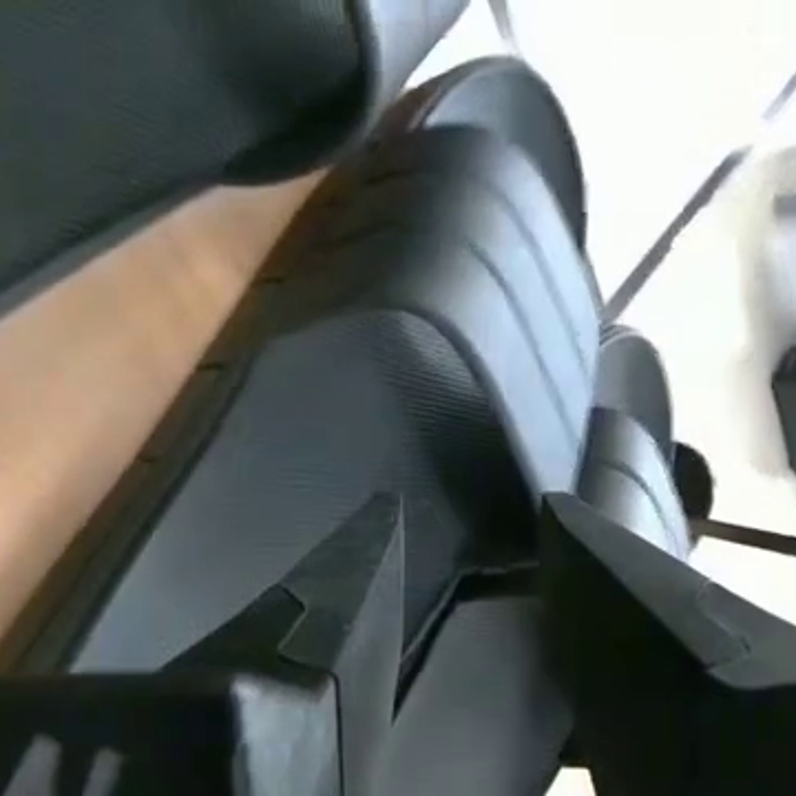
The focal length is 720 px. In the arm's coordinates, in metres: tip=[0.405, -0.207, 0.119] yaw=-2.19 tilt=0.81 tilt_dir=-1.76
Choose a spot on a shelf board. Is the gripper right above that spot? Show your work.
Shelf board: at (25, 379)
Spot straight below the gripper: (276, 478)
Offset right in the picture ≈ -0.042 m
Offset up in the picture ≈ 0.021 m
Picture right, in the arm's axes = (cos(yaw), sin(yaw)) = (cos(-2.19), sin(-2.19)) = (-0.580, -0.814)
Picture up, in the arm's axes = (-sin(yaw), cos(yaw)) = (0.814, -0.580)
Move = offset right · picture right + offset up · picture up = -0.042 · (-0.580, -0.814) + 0.021 · (0.814, -0.580) = (0.041, 0.022) m
Target = tip + move = (0.405, -0.207) + (0.041, 0.022) = (0.446, -0.185) m
Length of the move = √(0.041² + 0.022²) = 0.047 m
Lined up (within 0.02 m)? 0.047 ≥ 0.02, so no
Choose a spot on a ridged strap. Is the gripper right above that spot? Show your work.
Ridged strap: at (465, 211)
Spot straight below the gripper: (276, 478)
Offset right in the picture ≈ 0.041 m
Offset up in the picture ≈ 0.058 m
Picture right, in the arm's axes = (cos(yaw), sin(yaw)) = (cos(-2.19), sin(-2.19)) = (-0.580, -0.814)
Picture up, in the arm's axes = (-sin(yaw), cos(yaw)) = (0.814, -0.580)
Move = offset right · picture right + offset up · picture up = 0.041 · (-0.580, -0.814) + 0.058 · (0.814, -0.580) = (0.023, -0.067) m
Target = tip + move = (0.405, -0.207) + (0.023, -0.067) = (0.428, -0.274) m
Length of the move = √(0.023² + (-0.067)²) = 0.071 m
Lined up (within 0.02 m)? 0.071 ≥ 0.02, so no
